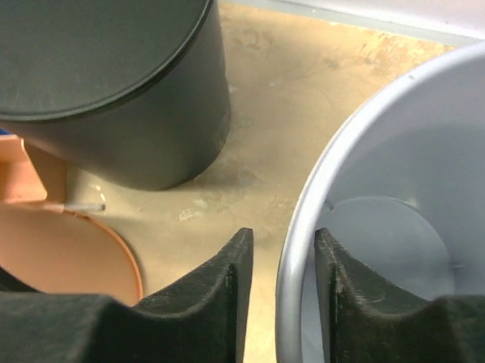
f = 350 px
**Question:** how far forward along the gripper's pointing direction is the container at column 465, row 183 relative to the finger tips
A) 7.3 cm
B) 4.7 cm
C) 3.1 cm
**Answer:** A)

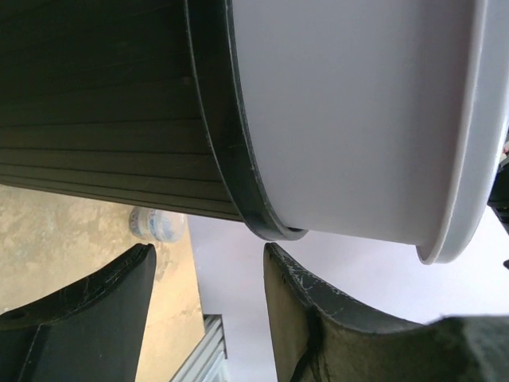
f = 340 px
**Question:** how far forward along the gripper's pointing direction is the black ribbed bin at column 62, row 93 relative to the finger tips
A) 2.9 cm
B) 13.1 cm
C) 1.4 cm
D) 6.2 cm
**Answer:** D)

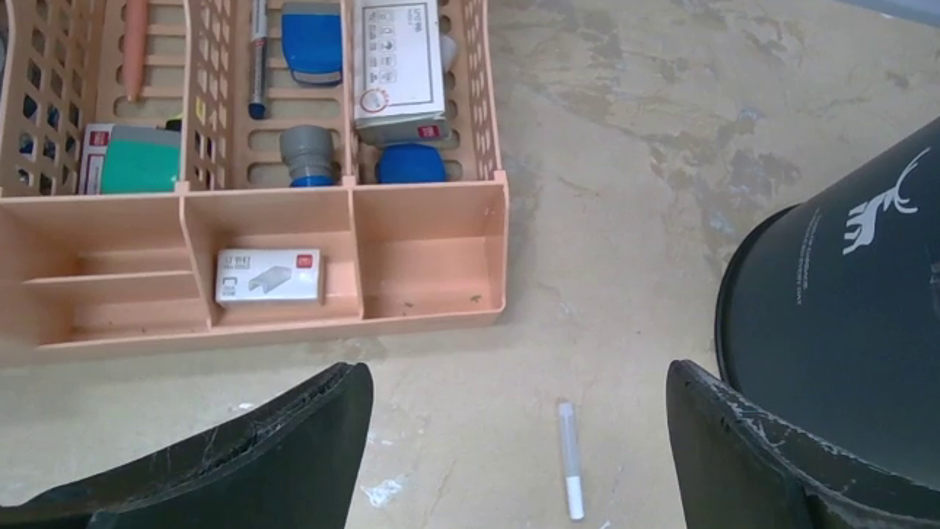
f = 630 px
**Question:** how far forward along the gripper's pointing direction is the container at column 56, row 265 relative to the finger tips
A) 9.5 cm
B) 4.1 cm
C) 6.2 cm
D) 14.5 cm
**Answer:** D)

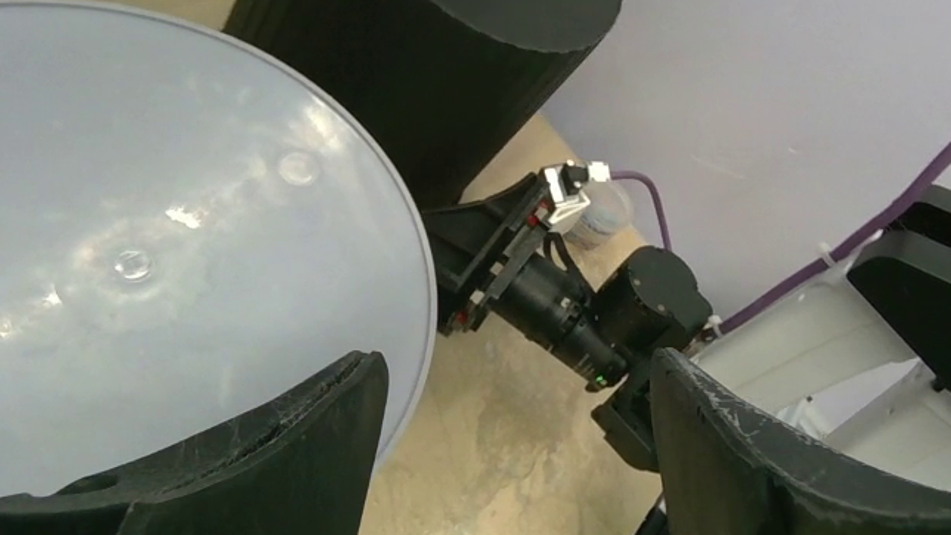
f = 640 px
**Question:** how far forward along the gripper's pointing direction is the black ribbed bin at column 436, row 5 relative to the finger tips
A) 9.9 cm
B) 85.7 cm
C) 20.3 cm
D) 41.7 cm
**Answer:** C)

